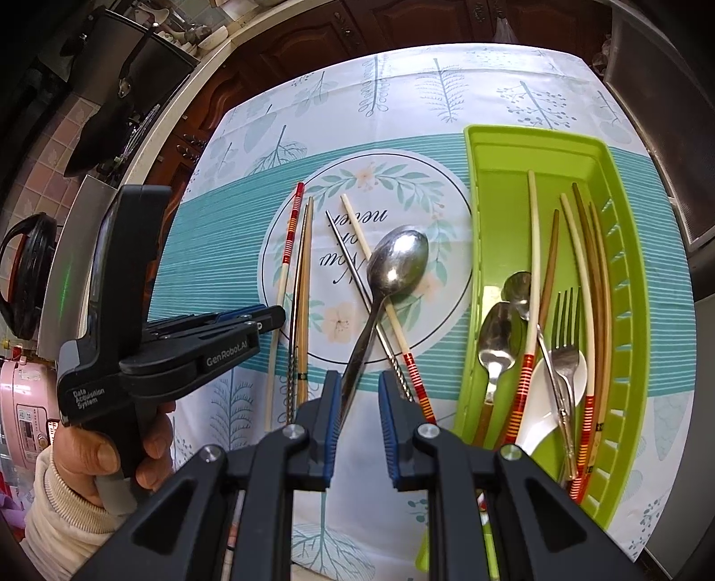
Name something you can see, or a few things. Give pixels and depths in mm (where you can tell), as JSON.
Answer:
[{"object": "metal spoon", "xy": [393, 268], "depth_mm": 190}, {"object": "green tray", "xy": [474, 148]}, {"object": "steel chopstick", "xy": [351, 265], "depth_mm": 216}]

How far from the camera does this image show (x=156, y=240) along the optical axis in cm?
10.1

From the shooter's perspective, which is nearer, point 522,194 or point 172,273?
point 522,194

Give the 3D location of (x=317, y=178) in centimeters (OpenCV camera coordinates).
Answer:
(-4.3, -13.3, 25.8)

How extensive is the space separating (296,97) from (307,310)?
1.143 ft

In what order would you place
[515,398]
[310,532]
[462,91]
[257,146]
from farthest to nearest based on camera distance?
[257,146] → [462,91] → [310,532] → [515,398]

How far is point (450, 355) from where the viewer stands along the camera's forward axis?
17.6cm

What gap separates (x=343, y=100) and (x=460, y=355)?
33.2cm

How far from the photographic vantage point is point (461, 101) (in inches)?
8.51

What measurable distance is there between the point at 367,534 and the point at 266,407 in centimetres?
14.1

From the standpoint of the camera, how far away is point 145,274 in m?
0.098

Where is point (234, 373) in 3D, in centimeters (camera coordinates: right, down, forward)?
(-12.1, 6.4, 24.3)

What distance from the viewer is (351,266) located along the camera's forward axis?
21.6cm

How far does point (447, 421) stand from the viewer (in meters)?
0.166

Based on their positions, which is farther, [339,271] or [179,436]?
[179,436]

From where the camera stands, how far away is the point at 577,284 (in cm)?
14.6

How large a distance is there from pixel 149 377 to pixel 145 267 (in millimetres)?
50

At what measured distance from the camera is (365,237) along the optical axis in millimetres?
221
